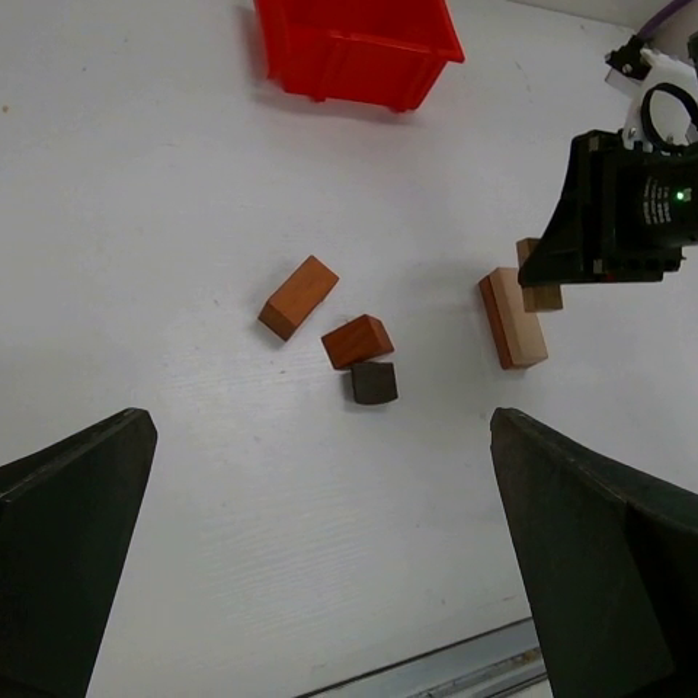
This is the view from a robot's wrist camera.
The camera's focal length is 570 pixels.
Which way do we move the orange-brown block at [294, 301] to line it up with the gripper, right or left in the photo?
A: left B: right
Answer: B
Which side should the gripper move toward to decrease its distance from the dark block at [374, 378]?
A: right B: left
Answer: A
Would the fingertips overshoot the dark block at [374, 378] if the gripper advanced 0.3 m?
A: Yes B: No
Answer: A
